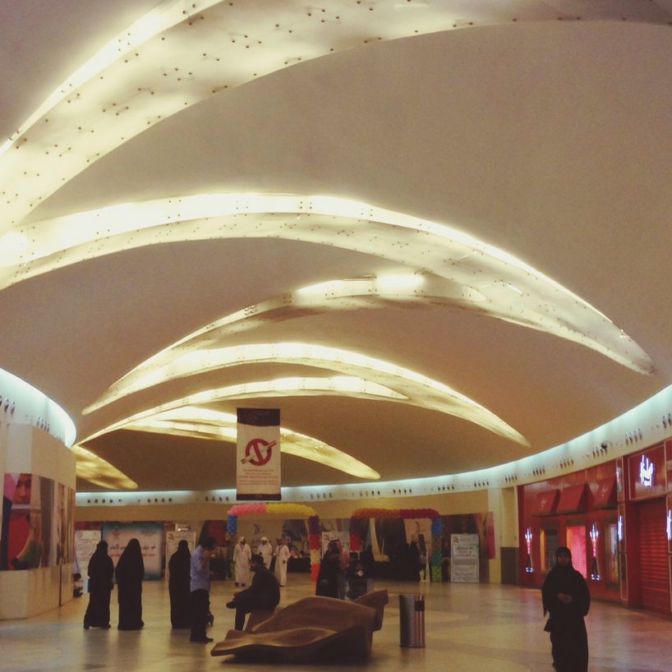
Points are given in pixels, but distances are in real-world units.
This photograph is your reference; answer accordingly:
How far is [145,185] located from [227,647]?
5435 mm

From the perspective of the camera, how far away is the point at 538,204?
38.4 feet

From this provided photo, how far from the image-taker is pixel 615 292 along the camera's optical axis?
13.4 metres

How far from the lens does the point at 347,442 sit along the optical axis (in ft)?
126

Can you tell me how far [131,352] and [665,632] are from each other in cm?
1026

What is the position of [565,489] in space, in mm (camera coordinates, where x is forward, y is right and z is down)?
(28290, 6136, 4101)

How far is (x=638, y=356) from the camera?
17.6 meters

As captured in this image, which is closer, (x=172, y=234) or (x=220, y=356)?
(x=172, y=234)

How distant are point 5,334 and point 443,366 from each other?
1077 cm

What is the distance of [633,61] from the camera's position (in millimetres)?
8437

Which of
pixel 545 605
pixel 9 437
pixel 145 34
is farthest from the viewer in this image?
pixel 9 437

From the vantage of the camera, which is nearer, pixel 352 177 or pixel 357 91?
pixel 357 91

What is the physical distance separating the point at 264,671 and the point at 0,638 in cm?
544

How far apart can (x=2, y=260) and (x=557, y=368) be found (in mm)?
10877

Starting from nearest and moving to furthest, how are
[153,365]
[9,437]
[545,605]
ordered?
1. [545,605]
2. [9,437]
3. [153,365]

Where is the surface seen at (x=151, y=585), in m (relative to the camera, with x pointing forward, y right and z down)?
(34.19, -6.04, 8.16)

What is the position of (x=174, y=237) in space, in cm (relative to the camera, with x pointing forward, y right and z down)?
(1413, -216, -131)

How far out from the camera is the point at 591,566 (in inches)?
1050

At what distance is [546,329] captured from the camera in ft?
58.3

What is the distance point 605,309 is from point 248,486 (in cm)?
1023

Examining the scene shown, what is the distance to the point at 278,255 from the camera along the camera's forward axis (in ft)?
50.8

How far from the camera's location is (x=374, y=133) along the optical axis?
10697mm

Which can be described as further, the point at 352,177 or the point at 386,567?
the point at 386,567
